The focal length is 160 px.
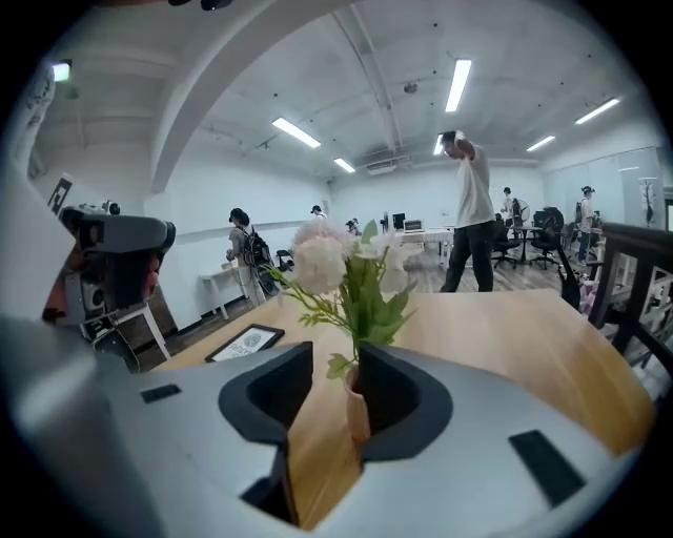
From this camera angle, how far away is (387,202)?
15.738ft

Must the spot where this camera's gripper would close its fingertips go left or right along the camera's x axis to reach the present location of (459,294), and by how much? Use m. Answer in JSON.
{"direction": "right", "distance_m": 0.419}

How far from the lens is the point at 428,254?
147.16 inches

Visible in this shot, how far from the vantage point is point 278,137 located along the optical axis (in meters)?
2.552

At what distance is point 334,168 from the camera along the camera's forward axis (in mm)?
4630

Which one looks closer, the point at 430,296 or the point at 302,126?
the point at 430,296

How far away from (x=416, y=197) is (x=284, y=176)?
3895 millimetres

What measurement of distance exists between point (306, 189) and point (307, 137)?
86.54 inches

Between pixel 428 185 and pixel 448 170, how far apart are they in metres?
0.787

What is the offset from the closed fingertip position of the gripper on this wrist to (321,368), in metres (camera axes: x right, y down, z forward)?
(-0.028, 0.162, 0.196)

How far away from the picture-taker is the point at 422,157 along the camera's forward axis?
391.8 cm

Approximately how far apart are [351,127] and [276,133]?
1.634 metres

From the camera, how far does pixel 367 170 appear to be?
475.0cm

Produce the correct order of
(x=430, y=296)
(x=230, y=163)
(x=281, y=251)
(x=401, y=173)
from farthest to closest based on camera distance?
(x=401, y=173) > (x=281, y=251) > (x=230, y=163) > (x=430, y=296)

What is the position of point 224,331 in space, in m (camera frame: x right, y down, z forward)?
(-0.412, 0.234, 0.483)

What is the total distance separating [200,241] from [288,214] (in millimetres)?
2206

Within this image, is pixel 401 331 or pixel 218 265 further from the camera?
pixel 218 265

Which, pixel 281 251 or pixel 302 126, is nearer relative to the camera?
pixel 302 126

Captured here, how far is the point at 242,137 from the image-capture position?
210.1 centimetres

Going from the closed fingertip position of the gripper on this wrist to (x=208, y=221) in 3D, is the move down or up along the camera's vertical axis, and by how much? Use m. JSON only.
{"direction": "up", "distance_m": 0.820}

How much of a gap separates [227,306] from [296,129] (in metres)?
3.189

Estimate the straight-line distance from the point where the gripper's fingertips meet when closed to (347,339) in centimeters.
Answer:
30.1

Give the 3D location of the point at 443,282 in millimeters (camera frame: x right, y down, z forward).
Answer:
(1586, 224, 2128)

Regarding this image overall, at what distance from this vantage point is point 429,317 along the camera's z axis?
0.389m

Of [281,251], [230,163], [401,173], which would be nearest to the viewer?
[230,163]

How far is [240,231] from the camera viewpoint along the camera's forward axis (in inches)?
66.43

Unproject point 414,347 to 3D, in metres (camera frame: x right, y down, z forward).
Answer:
(0.168, 0.175, 0.305)
